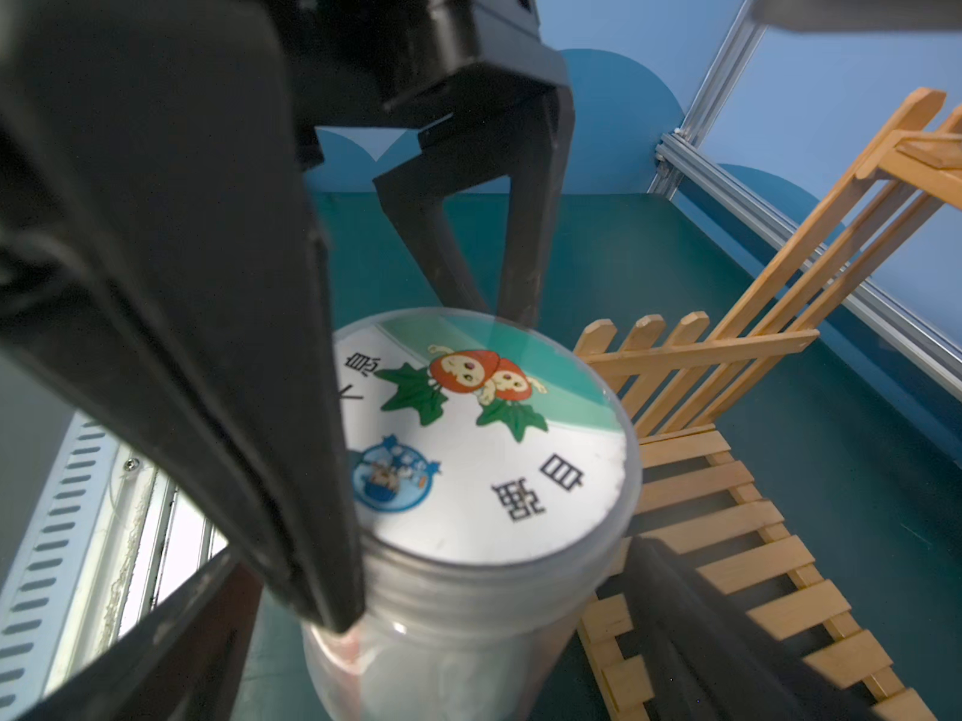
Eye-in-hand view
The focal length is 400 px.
Q: Where along the depth axis is the jar at (495, 464), counting from the camera?
A: About 7.9 centimetres.
Q: What lateral offset do the fingertips have to make up to be aligned with the jar at (495, 464)?
A: 1.1 centimetres to the right.
Q: What vertical jog, in the gripper's frame, puts the fingertips in line with the jar at (495, 464)?
A: 3.2 centimetres up.
